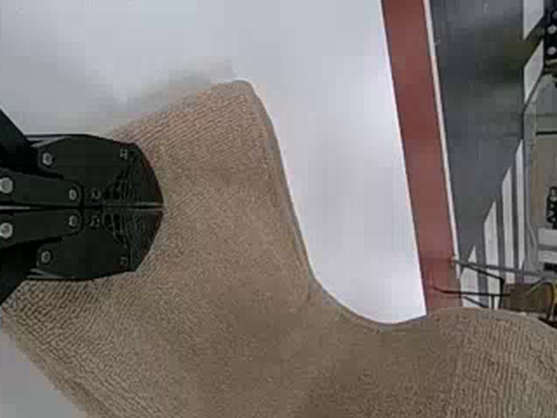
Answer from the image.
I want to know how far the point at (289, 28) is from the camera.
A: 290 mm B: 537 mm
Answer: A
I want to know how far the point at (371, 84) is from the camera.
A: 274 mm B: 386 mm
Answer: B
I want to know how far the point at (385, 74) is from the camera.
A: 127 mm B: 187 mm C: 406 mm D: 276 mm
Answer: C
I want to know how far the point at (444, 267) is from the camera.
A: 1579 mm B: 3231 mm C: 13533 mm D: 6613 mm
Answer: B
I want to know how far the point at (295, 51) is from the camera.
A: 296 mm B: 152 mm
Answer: A
